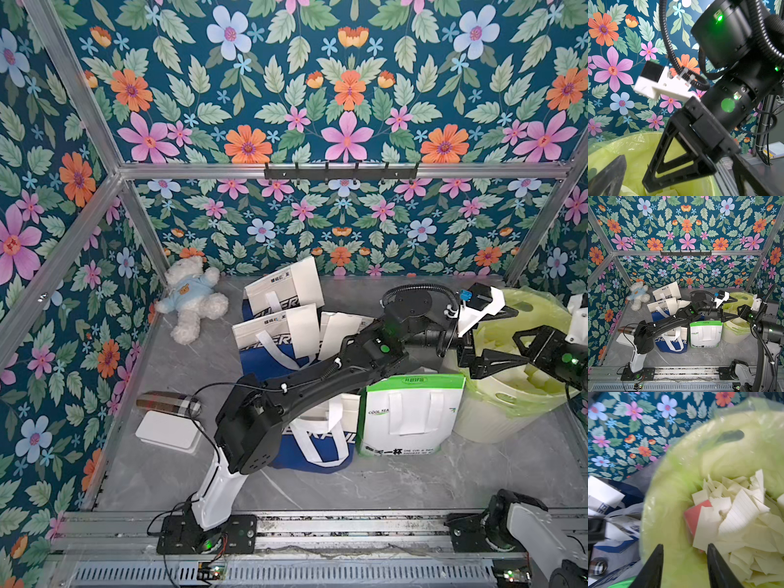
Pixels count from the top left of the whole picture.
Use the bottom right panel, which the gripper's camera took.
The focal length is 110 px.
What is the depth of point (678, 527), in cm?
25.0
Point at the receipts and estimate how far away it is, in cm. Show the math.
Pixel: (740, 514)
Edges: (728, 512), (750, 524)
Span in the image = √((750 − 728)² + (524 − 512)²) = 25 px
Real span ≈ 5.4 cm
Depth = focal length × real span / span in the image = 110 × 5.4 / 25 = 23.8 cm
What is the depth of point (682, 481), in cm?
26.0
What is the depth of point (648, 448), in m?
0.662
